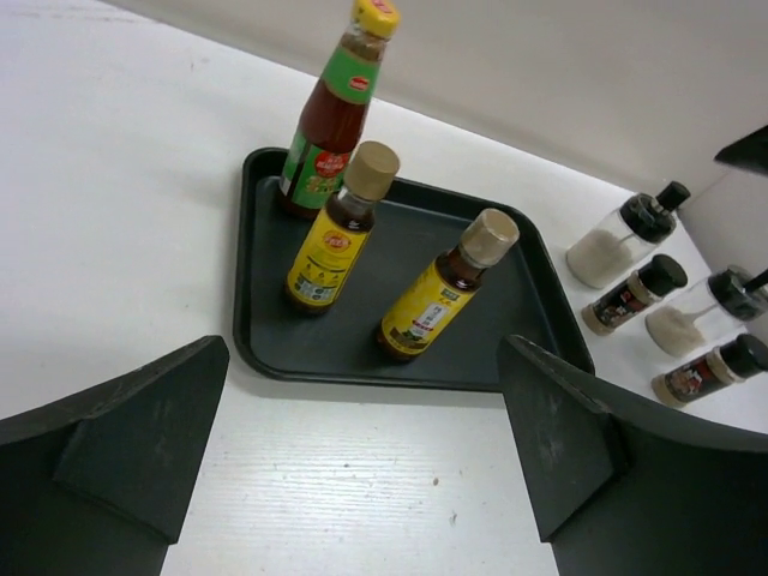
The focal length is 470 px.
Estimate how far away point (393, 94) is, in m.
0.65
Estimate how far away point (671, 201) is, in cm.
48.9
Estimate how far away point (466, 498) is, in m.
0.35
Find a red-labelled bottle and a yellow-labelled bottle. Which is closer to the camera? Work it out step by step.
Red-labelled bottle: at (331, 120), depth ≈ 36.0 cm
Yellow-labelled bottle: at (334, 243), depth ≈ 31.7 cm
Comparison: 31.7 < 36.0
Closer to the camera: yellow-labelled bottle
